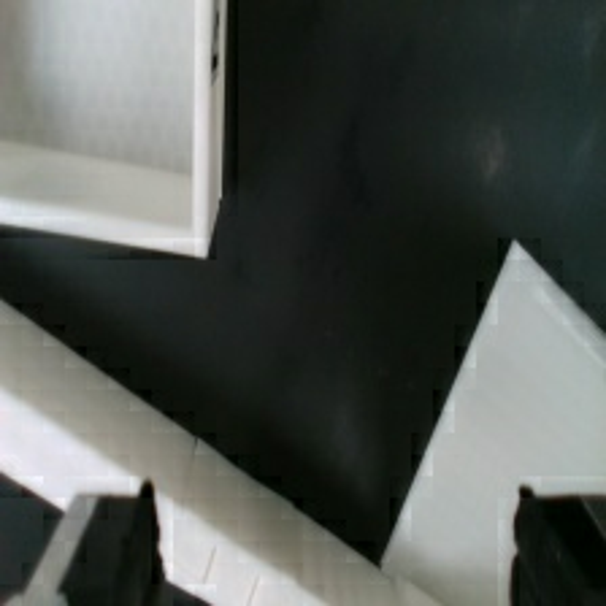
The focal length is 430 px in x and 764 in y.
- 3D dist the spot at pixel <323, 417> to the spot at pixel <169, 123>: 10.1 cm
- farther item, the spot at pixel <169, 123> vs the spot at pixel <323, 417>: the spot at pixel <323, 417>
